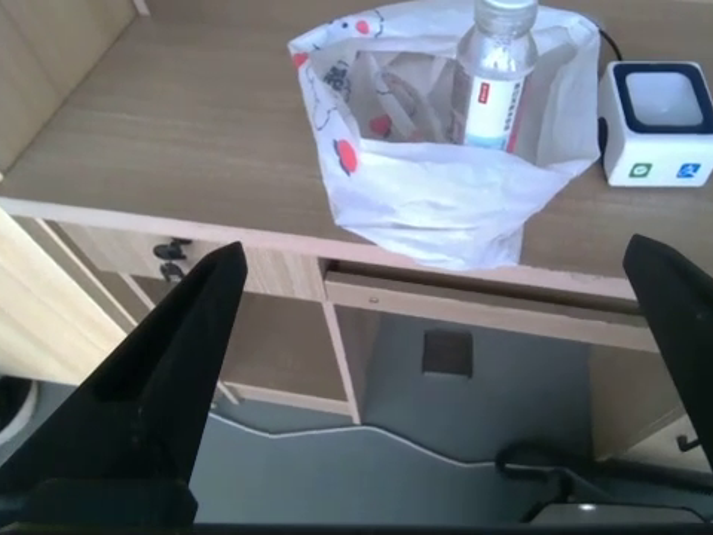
The depth of the shopping bag seen at <425, 193> is 367 millimeters.
The range from the camera to point <76, 61> is 584 millimeters.
In camera coordinates, point <479, 461> has a depth of 990 millimeters.
Point <498, 369> and the shopping bag seen at <425, 193> sit about 841 millimeters from each other.
Between point <122, 299> and point <596, 202>, the one that comes first in depth is point <596, 202>.
The distance of point <77, 167> from point <596, 202> is about 523 millimeters.
Looking through the camera, point <77, 167> is about 513 millimeters away.
